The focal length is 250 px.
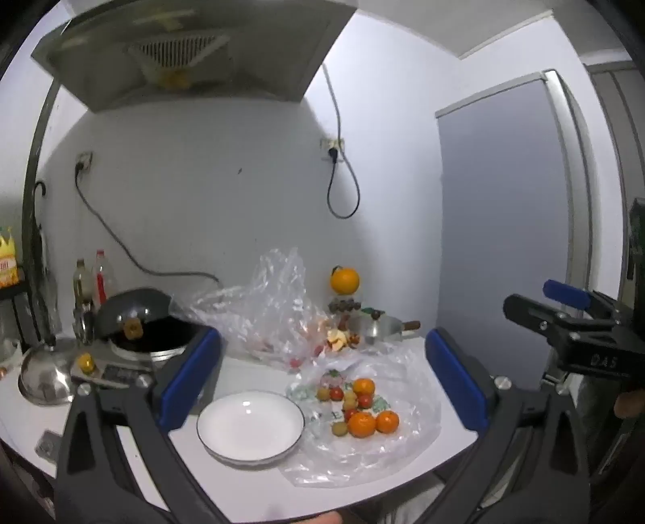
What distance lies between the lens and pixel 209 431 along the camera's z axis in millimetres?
293

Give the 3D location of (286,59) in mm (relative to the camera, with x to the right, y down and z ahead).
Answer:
(-100, -585, 537)

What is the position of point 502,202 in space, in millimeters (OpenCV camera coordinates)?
(524, -168, 557)

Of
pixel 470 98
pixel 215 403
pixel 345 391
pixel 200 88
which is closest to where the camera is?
pixel 215 403

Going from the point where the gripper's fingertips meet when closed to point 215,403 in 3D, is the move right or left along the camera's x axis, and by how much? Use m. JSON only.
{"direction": "left", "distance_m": 0.188}

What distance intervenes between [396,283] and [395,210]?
302 millimetres

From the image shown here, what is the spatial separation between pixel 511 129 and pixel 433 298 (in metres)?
0.825

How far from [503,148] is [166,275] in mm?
1143

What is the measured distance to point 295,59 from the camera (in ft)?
1.755

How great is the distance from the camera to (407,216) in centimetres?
99.4

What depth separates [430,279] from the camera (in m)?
1.060

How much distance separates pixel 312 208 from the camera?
34.09 inches

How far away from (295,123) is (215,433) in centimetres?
94.4

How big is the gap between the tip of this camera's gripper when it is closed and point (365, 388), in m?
0.372

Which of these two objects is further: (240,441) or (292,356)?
(292,356)

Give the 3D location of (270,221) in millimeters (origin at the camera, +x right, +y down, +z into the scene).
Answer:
(-173, -132, 825)

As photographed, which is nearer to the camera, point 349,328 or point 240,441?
point 240,441

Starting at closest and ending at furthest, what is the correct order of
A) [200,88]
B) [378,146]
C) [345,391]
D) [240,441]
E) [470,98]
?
[240,441]
[345,391]
[470,98]
[200,88]
[378,146]

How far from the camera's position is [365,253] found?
94.6cm

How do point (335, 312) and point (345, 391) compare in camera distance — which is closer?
point (345, 391)

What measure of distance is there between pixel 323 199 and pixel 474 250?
1.813ft

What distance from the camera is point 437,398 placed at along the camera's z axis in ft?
1.321

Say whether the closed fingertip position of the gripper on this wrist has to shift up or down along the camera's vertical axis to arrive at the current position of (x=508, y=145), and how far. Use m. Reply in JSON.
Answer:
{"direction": "up", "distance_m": 0.362}

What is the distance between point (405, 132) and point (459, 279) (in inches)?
26.93

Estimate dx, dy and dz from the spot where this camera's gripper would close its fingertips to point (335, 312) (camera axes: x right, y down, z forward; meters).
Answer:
(0.048, 0.139, 0.677)

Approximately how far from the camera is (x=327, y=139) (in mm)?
858

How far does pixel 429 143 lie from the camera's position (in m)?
1.009
